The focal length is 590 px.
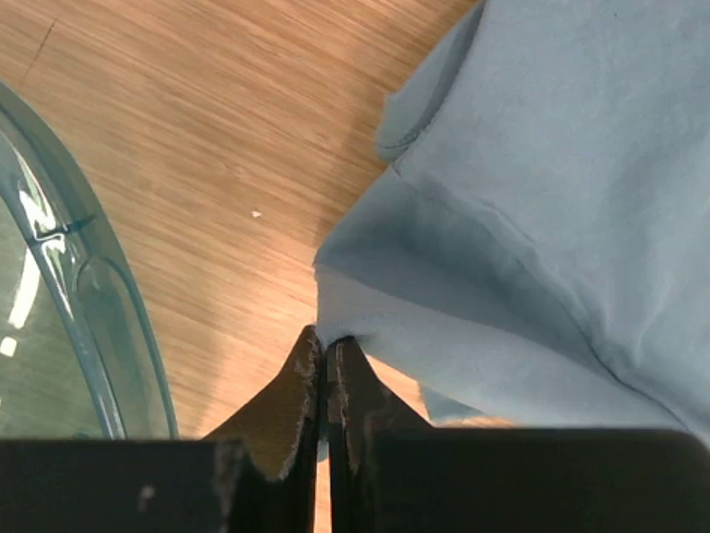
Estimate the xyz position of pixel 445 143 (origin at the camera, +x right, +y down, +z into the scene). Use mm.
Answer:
(36, -49, 238)

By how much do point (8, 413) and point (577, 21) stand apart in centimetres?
30.0

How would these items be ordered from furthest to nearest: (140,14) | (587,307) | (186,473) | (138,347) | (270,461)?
(587,307)
(140,14)
(138,347)
(270,461)
(186,473)

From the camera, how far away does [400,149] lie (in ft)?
0.785

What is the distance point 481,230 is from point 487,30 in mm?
81

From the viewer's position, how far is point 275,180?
248 millimetres

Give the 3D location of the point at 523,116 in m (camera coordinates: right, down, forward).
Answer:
(0.067, -0.060, 0.239)

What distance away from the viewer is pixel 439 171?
24.2cm

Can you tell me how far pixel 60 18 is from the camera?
223 mm

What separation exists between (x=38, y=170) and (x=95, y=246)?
0.088 ft

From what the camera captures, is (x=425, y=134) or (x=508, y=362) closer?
(x=425, y=134)

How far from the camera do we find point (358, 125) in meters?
0.244

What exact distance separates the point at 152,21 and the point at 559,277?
20.2cm

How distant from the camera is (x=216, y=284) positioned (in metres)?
0.260

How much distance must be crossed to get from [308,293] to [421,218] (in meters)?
0.060

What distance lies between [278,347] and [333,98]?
0.113 m

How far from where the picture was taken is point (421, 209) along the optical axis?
0.250 m

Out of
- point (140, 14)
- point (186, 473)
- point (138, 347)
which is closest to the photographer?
point (186, 473)

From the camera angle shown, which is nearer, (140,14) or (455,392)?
(140,14)

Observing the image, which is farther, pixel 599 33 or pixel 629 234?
pixel 629 234

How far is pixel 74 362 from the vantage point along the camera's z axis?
10.44 inches

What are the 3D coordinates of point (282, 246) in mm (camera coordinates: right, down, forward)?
(-31, -8, 257)

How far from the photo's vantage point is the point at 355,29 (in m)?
0.233
